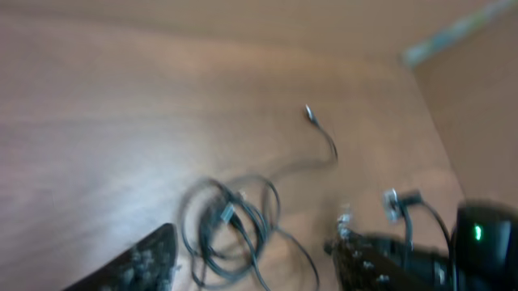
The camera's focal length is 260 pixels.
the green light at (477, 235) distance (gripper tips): 32.1 cm
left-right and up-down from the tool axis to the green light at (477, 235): right by 24.5 cm; down by 14.6 cm
